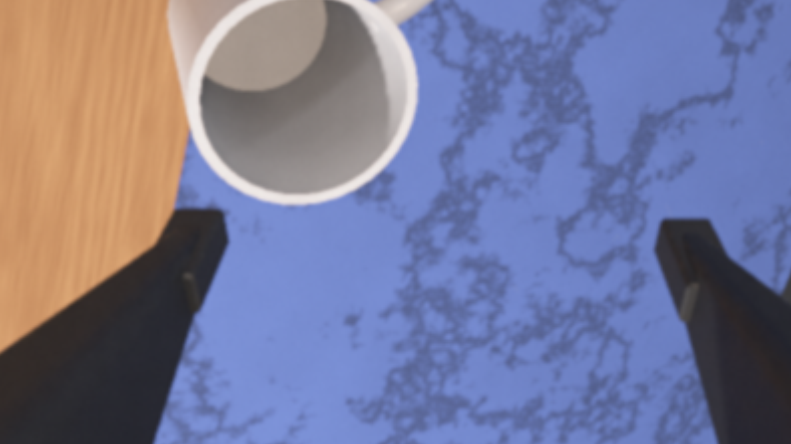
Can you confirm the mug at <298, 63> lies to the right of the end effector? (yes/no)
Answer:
no
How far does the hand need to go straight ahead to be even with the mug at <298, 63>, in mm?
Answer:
It's 182 millimetres.
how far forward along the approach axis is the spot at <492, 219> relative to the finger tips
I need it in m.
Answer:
That'd be 0.210 metres.
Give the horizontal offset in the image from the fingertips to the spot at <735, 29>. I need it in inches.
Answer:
I'd say 6.5 inches to the right.
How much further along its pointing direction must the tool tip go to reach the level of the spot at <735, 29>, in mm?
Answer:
Estimated 283 millimetres.
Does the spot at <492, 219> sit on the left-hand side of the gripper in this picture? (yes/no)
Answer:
no
